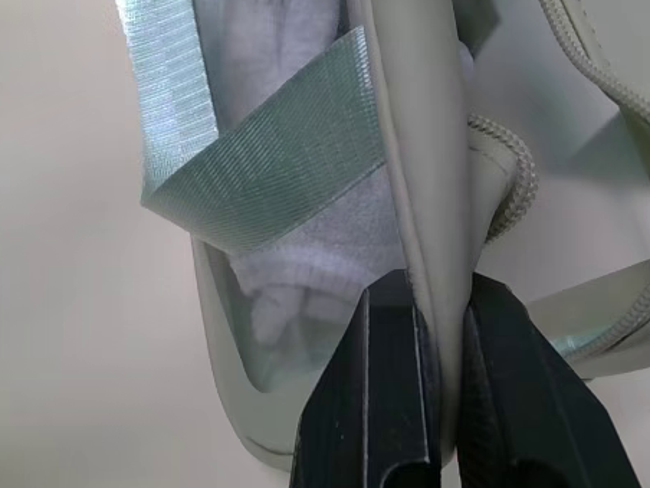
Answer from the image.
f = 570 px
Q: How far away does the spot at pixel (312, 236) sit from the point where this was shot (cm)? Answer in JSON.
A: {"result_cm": 13}
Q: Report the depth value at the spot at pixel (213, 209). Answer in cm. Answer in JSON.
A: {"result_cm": 12}
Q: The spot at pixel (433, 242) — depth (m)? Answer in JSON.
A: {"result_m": 0.07}
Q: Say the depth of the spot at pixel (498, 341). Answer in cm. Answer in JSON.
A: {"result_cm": 7}
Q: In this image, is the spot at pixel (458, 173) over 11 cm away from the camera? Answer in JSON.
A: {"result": false}
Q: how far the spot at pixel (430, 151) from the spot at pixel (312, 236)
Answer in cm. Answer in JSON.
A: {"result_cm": 6}
